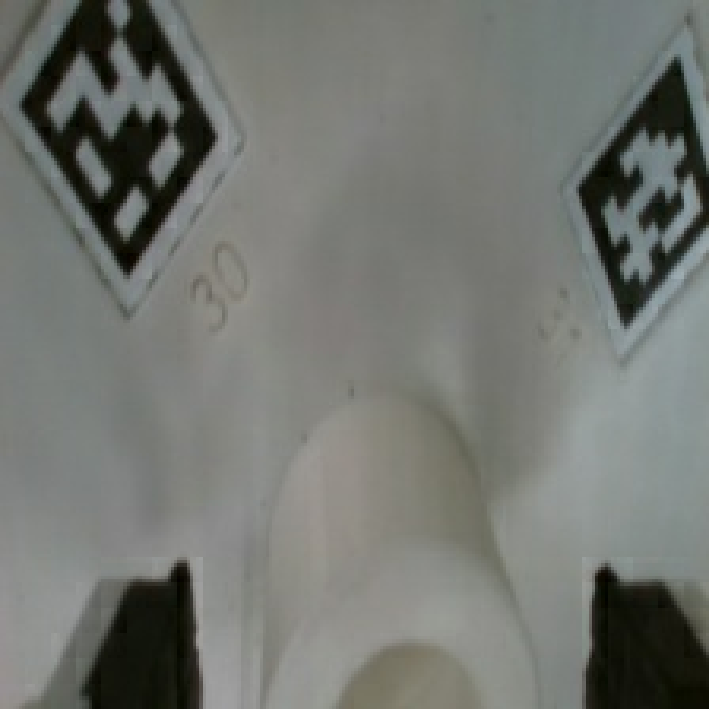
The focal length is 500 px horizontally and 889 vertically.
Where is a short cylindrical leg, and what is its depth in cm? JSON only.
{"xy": [394, 523], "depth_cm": 7.2}
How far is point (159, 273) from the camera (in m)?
0.082
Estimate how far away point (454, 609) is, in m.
0.071
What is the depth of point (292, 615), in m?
0.072
